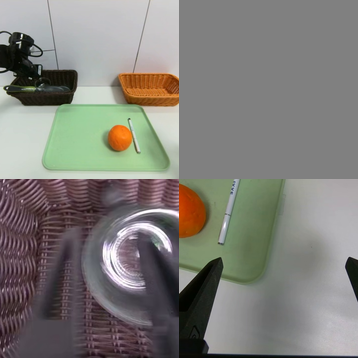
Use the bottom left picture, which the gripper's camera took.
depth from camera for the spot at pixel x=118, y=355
about 22.5 centimetres

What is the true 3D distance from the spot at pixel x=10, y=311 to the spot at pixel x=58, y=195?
about 10.1 centimetres

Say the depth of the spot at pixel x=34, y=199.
about 21.6 centimetres

